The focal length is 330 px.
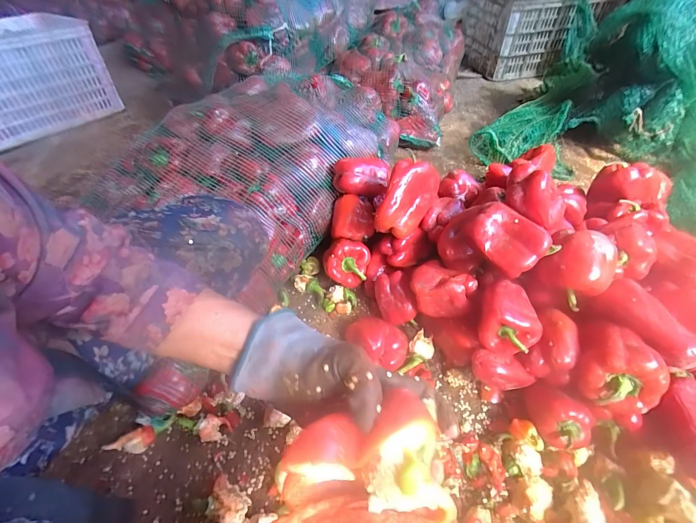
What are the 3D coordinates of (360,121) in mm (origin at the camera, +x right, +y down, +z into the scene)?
(21, -240, 570)

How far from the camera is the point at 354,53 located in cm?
62.2

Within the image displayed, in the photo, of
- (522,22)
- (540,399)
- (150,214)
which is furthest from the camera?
(522,22)

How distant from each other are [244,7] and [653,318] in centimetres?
61.4

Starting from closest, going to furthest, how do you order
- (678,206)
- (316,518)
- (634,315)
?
(316,518), (634,315), (678,206)

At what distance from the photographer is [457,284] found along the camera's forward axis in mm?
460

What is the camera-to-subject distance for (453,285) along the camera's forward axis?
1.499ft

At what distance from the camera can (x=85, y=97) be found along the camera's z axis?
0.68 meters

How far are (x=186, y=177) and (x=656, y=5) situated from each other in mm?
707

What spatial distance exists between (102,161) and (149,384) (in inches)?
21.34

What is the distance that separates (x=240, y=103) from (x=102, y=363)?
0.40 m

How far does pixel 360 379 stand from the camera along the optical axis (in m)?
0.23

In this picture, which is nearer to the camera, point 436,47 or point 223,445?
point 223,445

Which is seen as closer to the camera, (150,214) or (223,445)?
(150,214)

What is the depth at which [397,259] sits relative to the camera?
551 millimetres

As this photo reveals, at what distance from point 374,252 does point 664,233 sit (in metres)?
0.40

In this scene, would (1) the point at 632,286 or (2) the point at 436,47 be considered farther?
(2) the point at 436,47

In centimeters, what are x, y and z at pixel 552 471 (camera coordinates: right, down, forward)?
(24.1, 24.8, 39.3)

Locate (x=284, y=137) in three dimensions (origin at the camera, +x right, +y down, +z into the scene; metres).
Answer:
(-0.100, -0.194, 0.522)

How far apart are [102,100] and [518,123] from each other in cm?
88.3

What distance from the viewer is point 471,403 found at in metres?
0.48

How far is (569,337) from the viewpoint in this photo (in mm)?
408

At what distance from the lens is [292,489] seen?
0.22 meters
